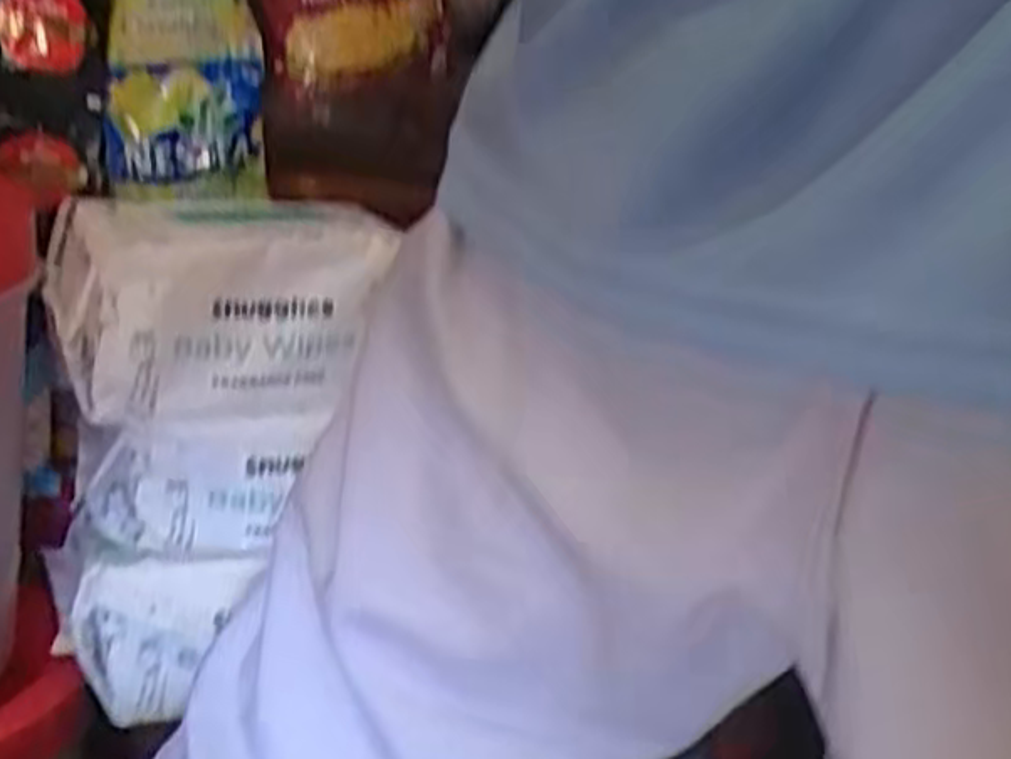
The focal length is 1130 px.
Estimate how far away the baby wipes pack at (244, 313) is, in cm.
57.1
